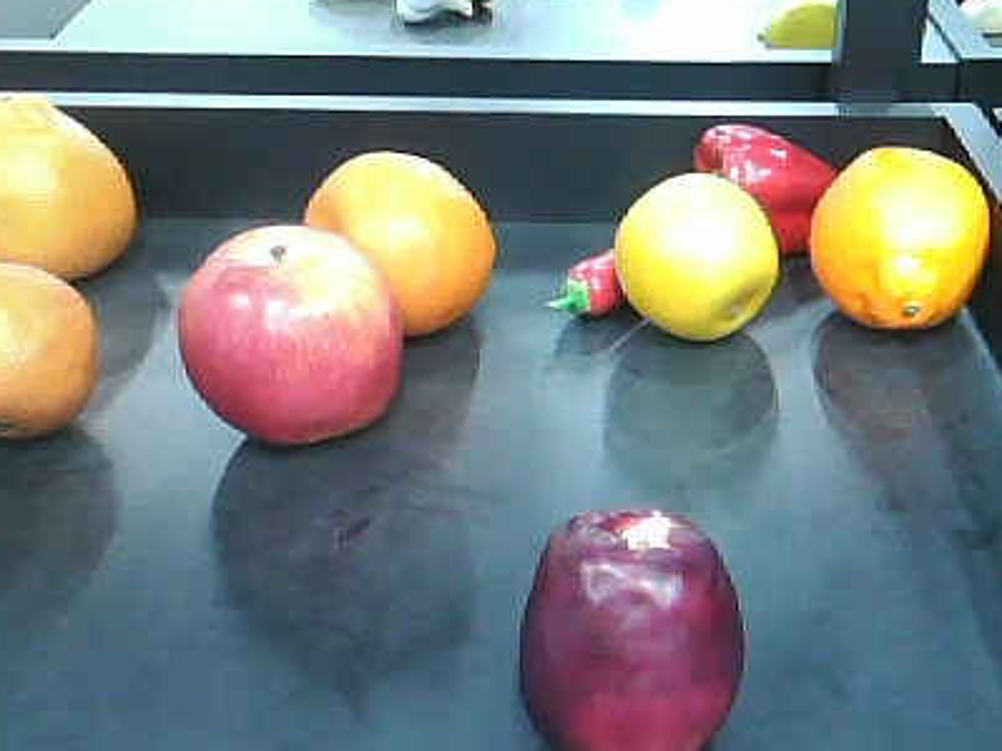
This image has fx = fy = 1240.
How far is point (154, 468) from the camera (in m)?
0.562
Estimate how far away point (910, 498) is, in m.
0.561
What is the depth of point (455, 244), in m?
0.634
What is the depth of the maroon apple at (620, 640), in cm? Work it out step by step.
Physical size: about 7.1 cm
Edges: (521, 640), (742, 640)
Size in pixels = 742 - 521 = 221 px
Distance from the camera = focal length * physical size / size in pixels = 1240 * 7.1 / 221 = 39.8 cm
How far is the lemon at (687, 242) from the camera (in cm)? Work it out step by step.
Physical size: about 8.3 cm
Edges: (652, 190), (743, 326)
Size in pixels = sqrt((743 - 652)^2 + (326 - 190)^2) = 164 px
Distance from the camera = focal length * physical size / size in pixels = 1240 * 8.3 / 164 = 62.8 cm
